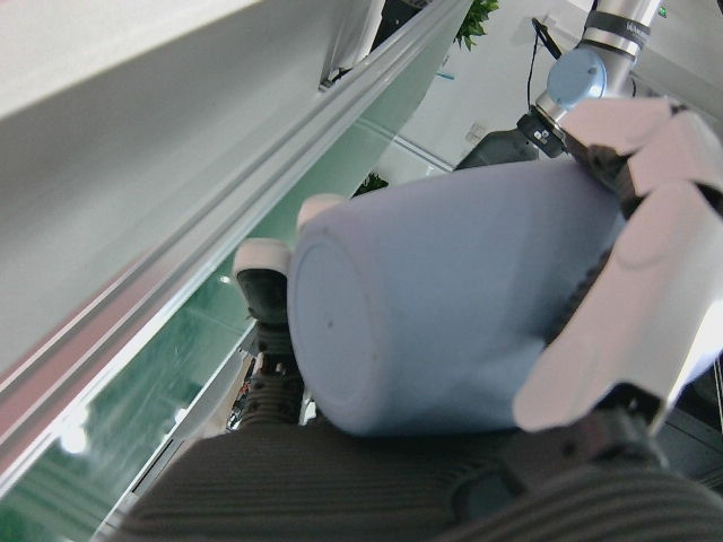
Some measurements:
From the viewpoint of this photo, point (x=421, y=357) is 0.069 meters away.
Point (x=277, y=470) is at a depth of 0.068 meters.
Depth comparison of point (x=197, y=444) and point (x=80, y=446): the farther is point (x=80, y=446).
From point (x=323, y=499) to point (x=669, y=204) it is 0.060 meters.
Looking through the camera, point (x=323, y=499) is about 0.061 meters away.
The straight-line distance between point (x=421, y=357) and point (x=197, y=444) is 0.037 meters.
